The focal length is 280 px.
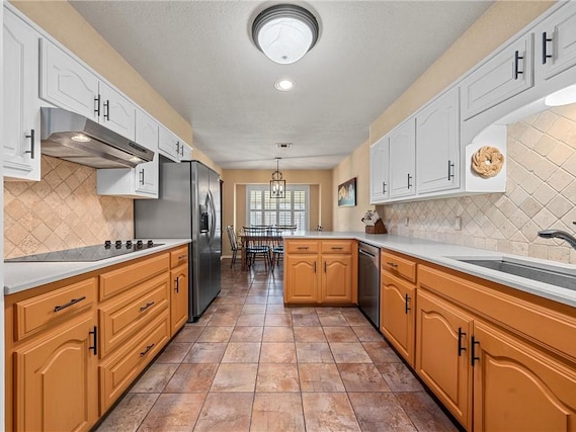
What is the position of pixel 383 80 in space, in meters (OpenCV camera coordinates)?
(0.89, -1.27, 2.61)

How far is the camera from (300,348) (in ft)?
7.67

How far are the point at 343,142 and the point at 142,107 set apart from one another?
324cm

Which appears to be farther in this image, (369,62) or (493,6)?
(369,62)

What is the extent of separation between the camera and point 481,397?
1.24 m

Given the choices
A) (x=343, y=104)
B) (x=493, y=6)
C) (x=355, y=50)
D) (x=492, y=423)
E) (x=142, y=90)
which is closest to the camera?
(x=492, y=423)

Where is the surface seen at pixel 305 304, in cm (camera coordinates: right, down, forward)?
(21, 108, 340)

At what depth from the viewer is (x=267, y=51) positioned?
185 cm

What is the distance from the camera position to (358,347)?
2369mm

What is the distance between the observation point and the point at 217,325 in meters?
2.81

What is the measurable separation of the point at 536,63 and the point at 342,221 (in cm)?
507

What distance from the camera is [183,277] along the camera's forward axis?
2646 millimetres

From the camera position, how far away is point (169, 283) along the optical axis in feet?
7.59

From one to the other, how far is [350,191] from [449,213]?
3101mm

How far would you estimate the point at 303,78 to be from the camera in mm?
2526

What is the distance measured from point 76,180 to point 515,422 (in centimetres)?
279

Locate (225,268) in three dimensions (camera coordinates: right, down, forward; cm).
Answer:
(-134, 112, 584)

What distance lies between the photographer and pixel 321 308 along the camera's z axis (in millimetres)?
3367

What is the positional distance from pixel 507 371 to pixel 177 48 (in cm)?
268

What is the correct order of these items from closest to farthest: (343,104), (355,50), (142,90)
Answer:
(355,50)
(142,90)
(343,104)

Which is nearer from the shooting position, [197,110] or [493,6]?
[493,6]

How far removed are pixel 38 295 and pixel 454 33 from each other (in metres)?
2.79

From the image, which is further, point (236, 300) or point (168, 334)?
point (236, 300)
